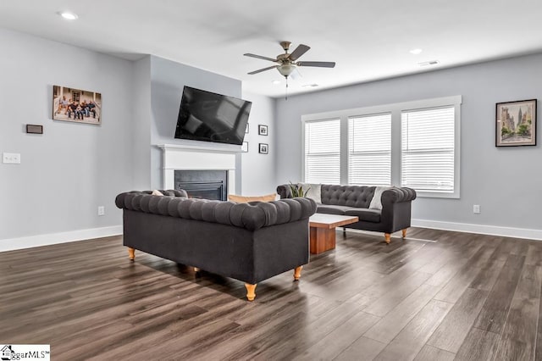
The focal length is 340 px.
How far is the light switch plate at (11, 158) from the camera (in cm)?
424.6
